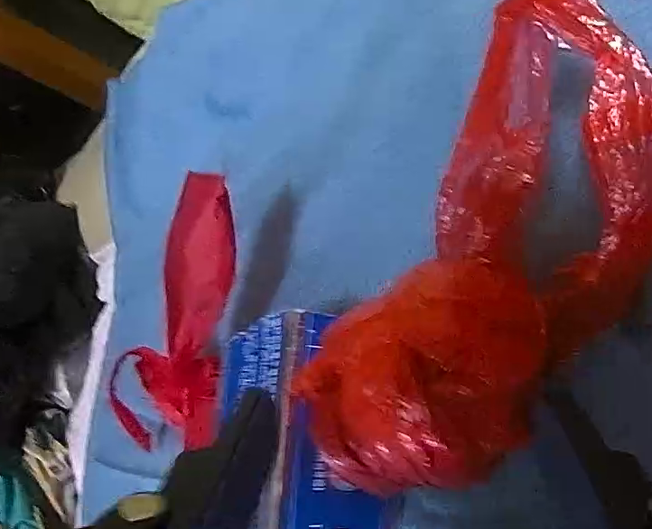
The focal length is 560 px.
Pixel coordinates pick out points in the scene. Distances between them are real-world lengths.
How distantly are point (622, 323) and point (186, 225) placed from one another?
18.9cm

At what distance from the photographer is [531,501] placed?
131 mm

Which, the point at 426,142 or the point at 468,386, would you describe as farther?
the point at 426,142

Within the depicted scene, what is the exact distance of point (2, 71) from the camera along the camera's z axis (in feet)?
2.801

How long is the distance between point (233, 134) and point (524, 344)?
0.395 meters

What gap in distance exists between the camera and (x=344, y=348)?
12.8cm

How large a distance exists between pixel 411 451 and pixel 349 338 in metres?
0.031

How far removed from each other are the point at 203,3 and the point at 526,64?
1.619 feet

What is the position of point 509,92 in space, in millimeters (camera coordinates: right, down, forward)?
(45, -43, 129)

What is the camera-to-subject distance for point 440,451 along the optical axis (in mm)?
108

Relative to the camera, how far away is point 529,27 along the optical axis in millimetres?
125

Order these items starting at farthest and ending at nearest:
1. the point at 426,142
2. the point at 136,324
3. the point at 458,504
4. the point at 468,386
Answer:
the point at 136,324 → the point at 426,142 → the point at 458,504 → the point at 468,386

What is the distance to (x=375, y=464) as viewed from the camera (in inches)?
4.65

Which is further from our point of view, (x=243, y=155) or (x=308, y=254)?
(x=243, y=155)

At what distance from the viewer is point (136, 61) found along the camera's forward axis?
62.3 centimetres

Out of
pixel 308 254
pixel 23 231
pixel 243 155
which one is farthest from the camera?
pixel 23 231

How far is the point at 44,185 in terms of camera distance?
34.13 inches

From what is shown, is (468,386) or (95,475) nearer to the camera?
(468,386)

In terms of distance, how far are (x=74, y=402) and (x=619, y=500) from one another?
0.728m

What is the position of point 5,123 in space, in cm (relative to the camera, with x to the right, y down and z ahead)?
(-65.4, -27.4, 95.8)

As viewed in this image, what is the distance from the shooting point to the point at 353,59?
1.053ft

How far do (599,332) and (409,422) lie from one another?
5.3cm

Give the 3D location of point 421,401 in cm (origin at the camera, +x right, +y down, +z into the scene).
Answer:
(1.9, 2.8, 11.2)
